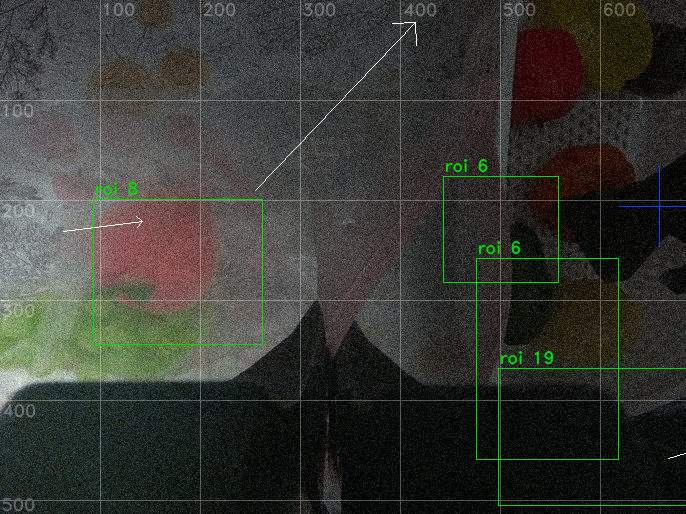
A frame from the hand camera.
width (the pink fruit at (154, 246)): 0.08 m
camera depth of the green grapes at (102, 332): 0.28 m
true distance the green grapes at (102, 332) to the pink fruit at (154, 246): 0.07 m
